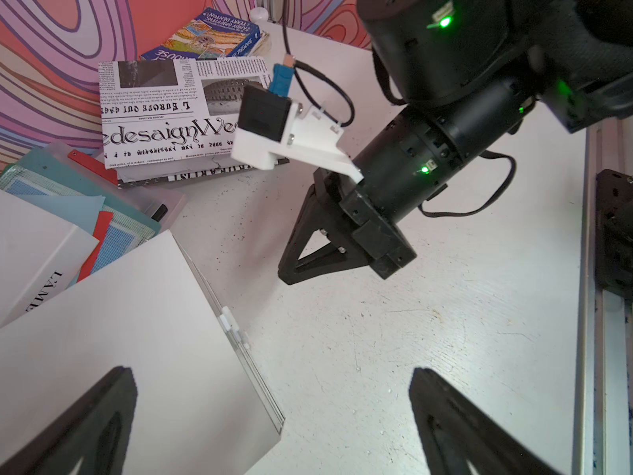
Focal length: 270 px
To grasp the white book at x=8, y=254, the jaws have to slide left.
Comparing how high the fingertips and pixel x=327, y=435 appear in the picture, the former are higher.
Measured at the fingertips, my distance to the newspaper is 41 cm.
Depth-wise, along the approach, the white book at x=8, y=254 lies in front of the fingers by 17 cm.
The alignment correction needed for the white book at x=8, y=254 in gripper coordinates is 28 cm left and 5 cm down.
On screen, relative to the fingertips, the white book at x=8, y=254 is higher.
